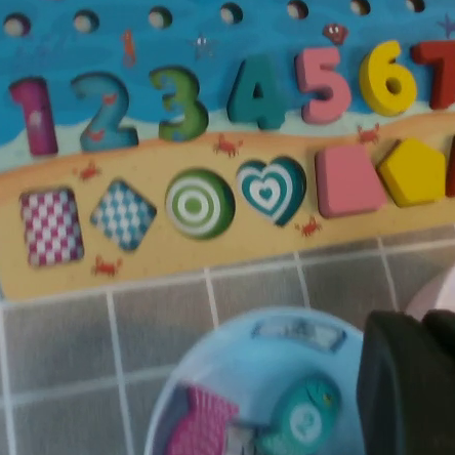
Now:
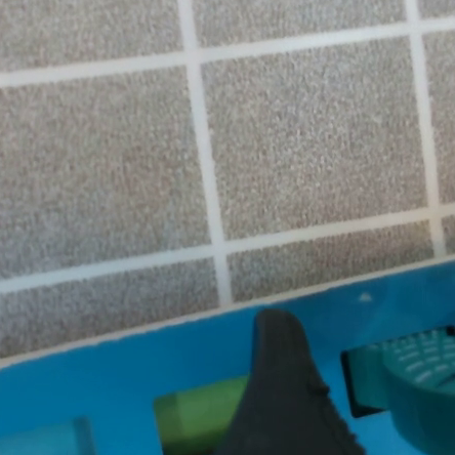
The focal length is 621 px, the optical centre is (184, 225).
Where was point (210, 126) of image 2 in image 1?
out of view
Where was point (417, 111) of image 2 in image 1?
out of view
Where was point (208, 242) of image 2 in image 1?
out of view
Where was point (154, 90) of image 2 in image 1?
out of view
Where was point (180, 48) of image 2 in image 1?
out of view
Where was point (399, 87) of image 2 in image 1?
out of view
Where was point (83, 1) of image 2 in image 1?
out of view
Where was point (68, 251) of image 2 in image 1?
out of view
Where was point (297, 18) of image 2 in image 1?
out of view
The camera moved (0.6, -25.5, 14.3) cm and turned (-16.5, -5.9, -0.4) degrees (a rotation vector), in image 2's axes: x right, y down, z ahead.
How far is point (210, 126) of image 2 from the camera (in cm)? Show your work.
In image 1: out of view, so can't triangulate
Estimated depth ≈ 12.9 cm
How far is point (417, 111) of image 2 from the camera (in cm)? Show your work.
In image 1: out of view, so can't triangulate
Estimated depth ≈ 13.4 cm
